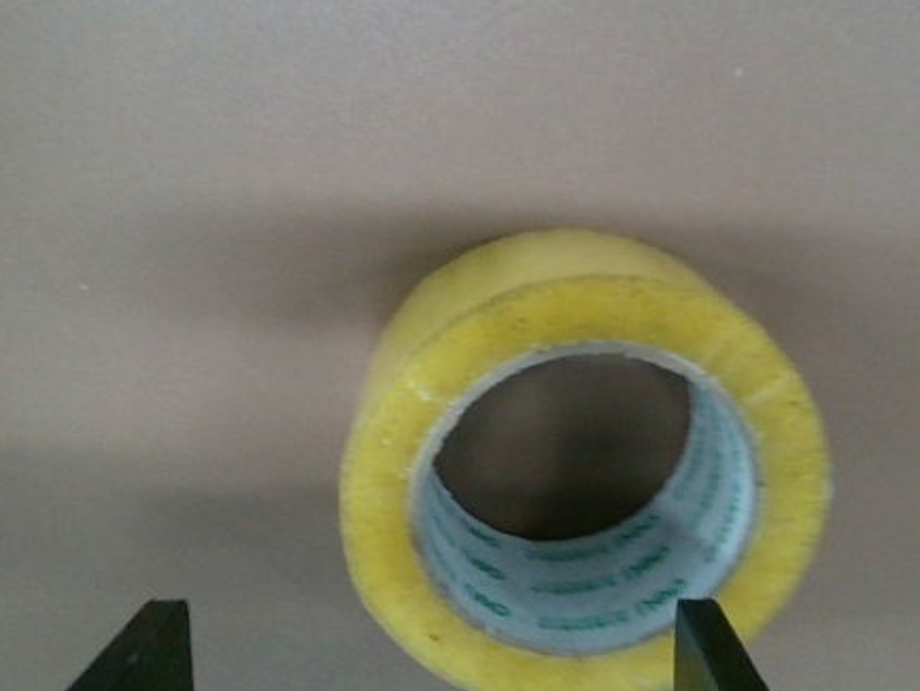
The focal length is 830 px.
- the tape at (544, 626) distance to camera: 20.3cm
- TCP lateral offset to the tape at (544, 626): 2.5cm right
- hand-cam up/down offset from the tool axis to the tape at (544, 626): 2.0cm down
